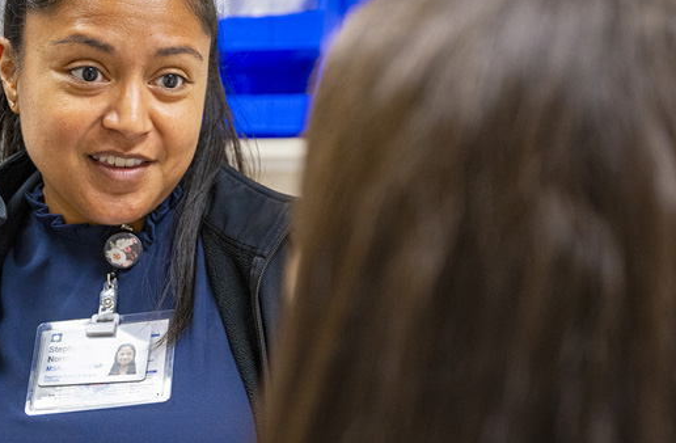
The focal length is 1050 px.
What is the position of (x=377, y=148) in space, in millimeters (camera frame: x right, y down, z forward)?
(20, -36, 536)

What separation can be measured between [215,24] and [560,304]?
3.34 feet

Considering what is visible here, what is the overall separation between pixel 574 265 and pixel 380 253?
0.31 ft

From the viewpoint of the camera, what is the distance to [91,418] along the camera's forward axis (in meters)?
1.23

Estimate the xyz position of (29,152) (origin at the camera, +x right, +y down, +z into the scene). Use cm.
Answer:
(-40, -9, 134)

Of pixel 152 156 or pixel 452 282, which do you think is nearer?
pixel 452 282

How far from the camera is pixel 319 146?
1.86ft

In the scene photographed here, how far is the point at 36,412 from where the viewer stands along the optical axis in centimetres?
124

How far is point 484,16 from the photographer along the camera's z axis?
541 millimetres

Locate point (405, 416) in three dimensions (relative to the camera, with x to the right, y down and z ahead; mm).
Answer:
(33, 96, 517)

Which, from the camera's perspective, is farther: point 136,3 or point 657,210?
point 136,3

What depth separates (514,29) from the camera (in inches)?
20.9

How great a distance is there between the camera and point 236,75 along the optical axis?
218 centimetres

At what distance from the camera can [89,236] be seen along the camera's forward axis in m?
1.36

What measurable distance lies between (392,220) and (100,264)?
0.89 m

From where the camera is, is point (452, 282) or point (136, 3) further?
point (136, 3)

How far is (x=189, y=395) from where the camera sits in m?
1.26

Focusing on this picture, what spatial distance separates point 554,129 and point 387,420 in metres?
0.16

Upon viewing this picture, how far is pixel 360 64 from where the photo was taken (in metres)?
0.55

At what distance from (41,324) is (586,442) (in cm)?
95

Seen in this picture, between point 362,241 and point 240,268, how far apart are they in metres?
0.80
